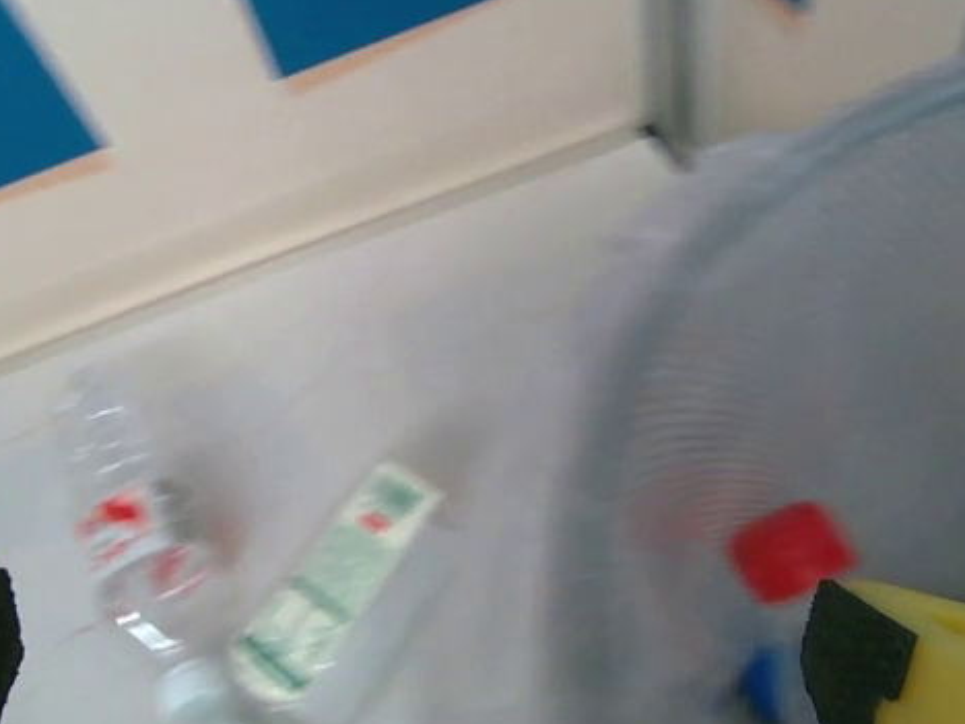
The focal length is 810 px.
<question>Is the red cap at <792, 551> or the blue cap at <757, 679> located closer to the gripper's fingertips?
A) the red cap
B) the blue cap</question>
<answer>A</answer>
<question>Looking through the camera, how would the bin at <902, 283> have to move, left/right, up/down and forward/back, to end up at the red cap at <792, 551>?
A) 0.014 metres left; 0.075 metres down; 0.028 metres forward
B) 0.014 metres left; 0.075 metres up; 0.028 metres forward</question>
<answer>A</answer>
